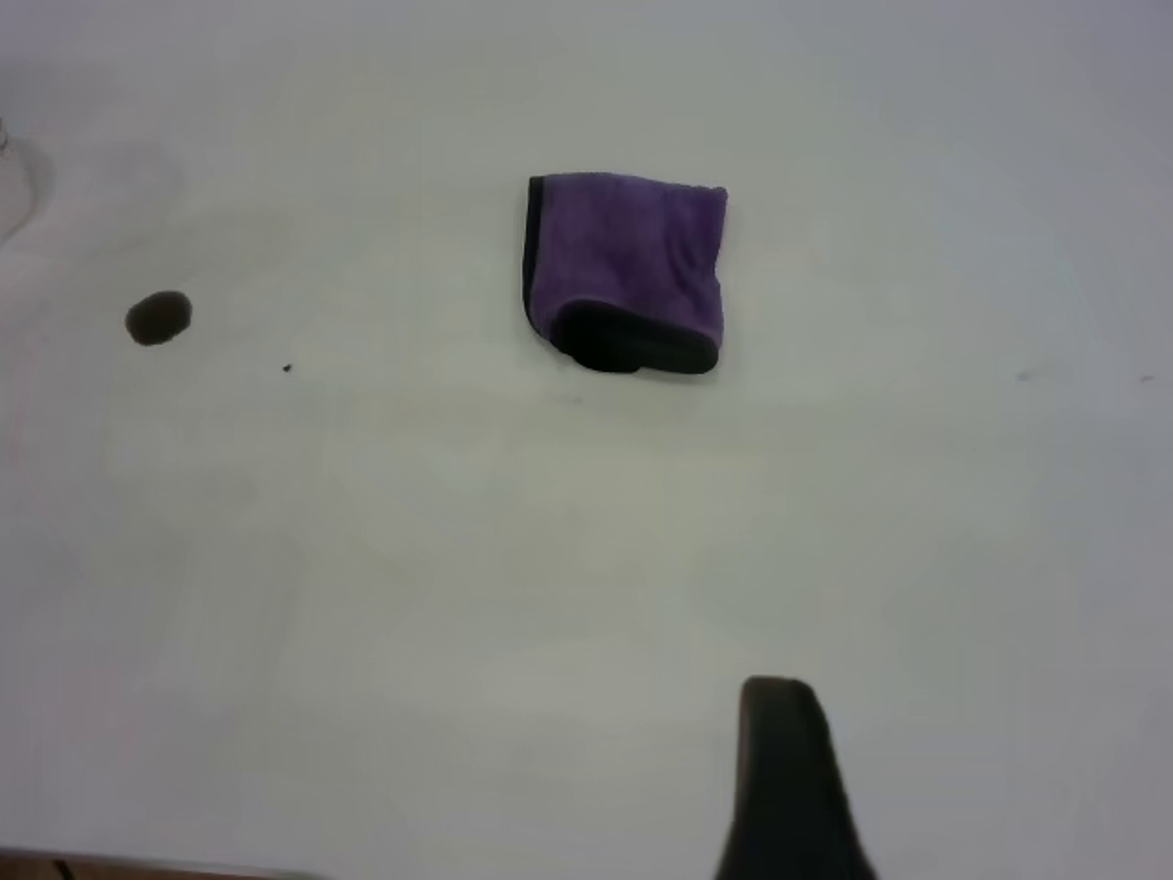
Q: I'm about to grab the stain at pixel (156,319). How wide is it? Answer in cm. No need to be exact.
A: roughly 3 centimetres
